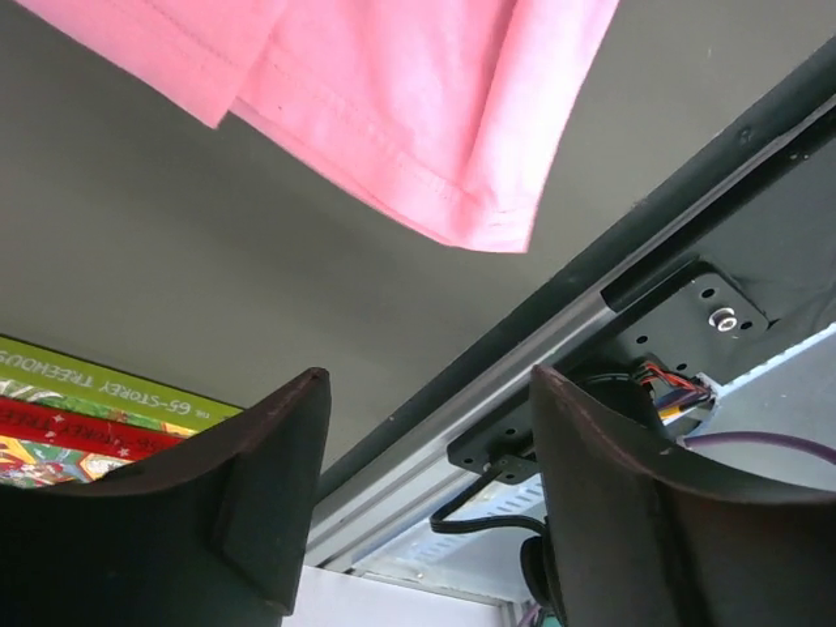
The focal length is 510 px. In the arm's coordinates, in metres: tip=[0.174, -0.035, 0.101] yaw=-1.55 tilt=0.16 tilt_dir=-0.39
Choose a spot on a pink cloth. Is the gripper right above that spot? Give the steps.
Pink cloth: at (431, 105)
Going straight down, the gripper lands at: (415, 216)
Offset right in the picture ≈ 0.007 m
Offset up in the picture ≈ 0.047 m
Picture right, in the arm's axes = (cos(yaw), sin(yaw)) = (cos(-1.55), sin(-1.55)) = (0.021, -1.000)
Picture up, in the arm's axes = (-sin(yaw), cos(yaw)) = (1.000, 0.021)
Move = offset right · picture right + offset up · picture up = 0.007 · (0.021, -1.000) + 0.047 · (1.000, 0.021) = (0.047, -0.006) m
Target = tip + move = (0.174, -0.035) + (0.047, -0.006) = (0.221, -0.041) m
Length of the move = √(0.047² + (-0.006)²) = 0.047 m
Lined up (within 0.02 m)? 0.047 ≥ 0.02, so no
